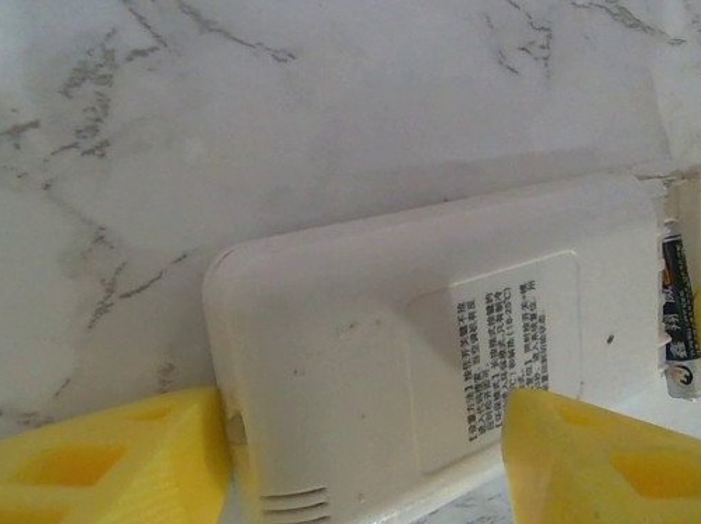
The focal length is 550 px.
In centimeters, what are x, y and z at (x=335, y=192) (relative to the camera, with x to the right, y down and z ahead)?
(-0.3, -1.3, 9.9)

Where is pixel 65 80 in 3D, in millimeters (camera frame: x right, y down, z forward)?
(-41, -26, 77)

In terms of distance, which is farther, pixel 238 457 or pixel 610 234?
pixel 610 234

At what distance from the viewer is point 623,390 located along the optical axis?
0.117 m

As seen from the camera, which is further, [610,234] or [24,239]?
[610,234]

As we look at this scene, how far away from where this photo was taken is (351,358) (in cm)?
8.3

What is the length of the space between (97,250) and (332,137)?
0.043 m

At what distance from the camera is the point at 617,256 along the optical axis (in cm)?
11.0

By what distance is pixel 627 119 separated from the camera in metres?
0.134

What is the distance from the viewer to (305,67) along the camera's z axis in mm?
93

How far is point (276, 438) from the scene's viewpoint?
0.080 metres

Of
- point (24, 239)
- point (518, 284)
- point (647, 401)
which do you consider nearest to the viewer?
point (24, 239)

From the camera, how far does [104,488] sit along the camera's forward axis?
62 millimetres

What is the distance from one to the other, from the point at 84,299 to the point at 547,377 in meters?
0.082

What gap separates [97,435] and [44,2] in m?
0.060

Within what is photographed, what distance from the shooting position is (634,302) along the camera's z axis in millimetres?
114

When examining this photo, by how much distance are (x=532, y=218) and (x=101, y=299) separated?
74 mm
